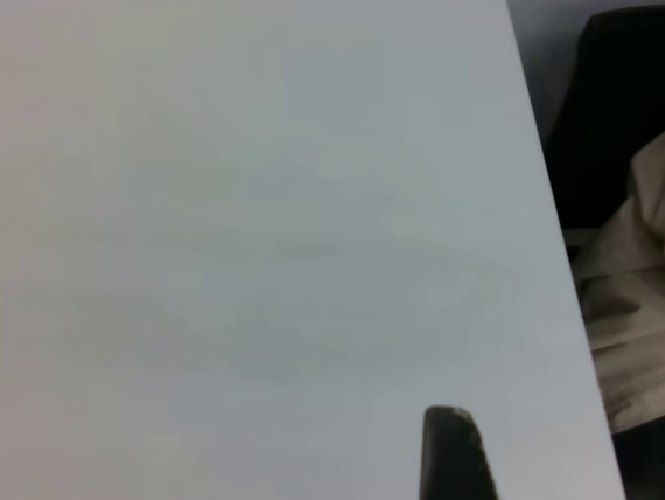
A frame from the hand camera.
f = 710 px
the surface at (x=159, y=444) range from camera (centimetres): 42
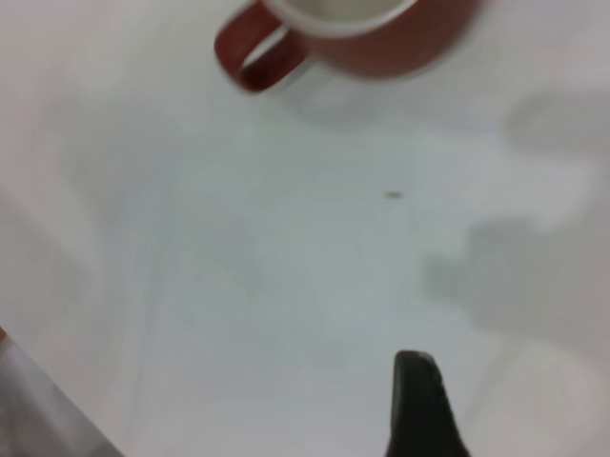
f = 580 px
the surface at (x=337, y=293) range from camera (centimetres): 30
